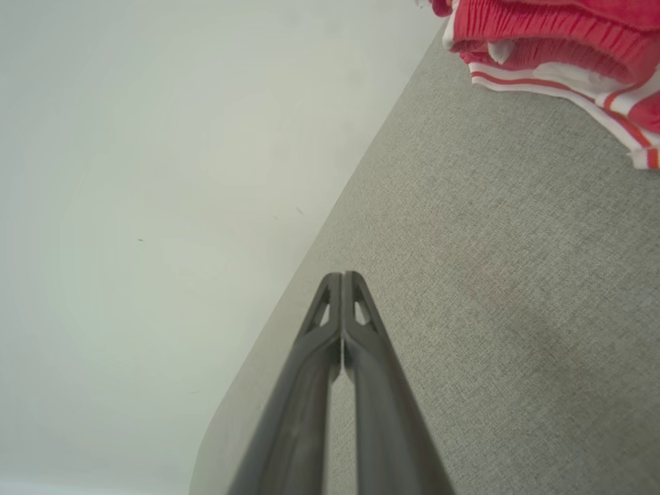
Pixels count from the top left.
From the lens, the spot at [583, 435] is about 4.8 inches away.
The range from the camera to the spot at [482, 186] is 9.0 inches.
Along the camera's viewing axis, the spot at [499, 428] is 5.9 inches out.
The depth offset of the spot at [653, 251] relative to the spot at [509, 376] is -1.2 inches.
